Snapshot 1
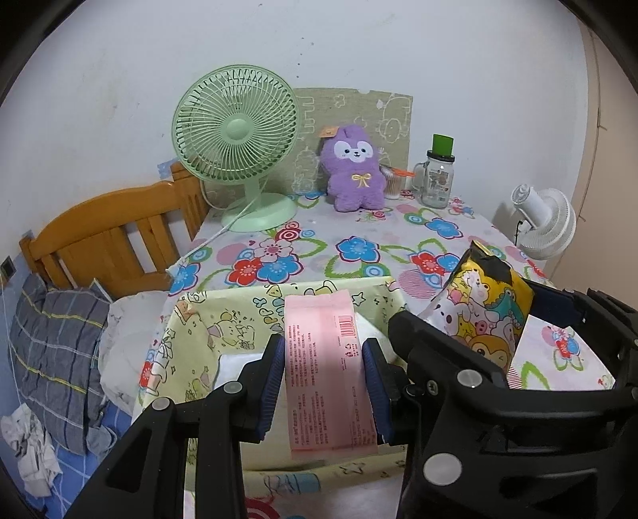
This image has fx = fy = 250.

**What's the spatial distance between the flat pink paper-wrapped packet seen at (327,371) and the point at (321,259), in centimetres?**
My estimate is 30.1cm.

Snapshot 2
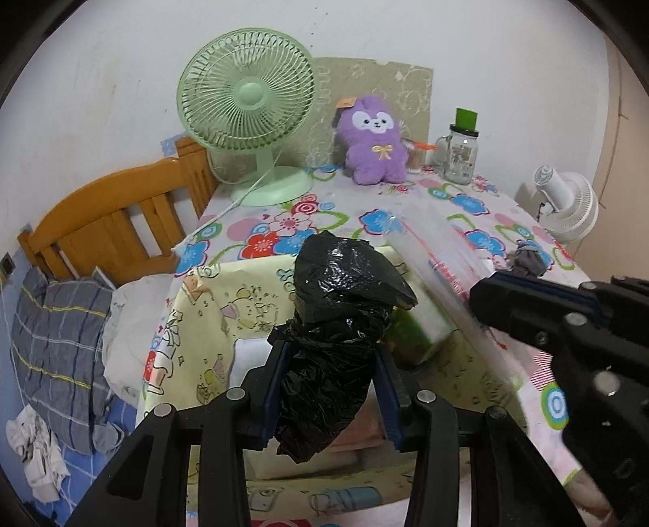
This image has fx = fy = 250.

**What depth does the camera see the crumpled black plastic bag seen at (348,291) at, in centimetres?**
That's 10.1cm.

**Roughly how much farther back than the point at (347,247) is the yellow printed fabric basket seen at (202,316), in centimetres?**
My estimate is 6.4cm.

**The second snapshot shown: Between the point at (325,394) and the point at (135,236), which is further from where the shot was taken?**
the point at (135,236)

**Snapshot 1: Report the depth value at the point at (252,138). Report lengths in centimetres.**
That's 33.4cm.

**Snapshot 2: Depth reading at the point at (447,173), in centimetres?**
I'd say 51.4cm.

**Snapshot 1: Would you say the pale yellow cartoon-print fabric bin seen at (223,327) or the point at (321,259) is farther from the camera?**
I'd go with the point at (321,259).

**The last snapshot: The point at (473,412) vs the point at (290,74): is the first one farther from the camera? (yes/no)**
no

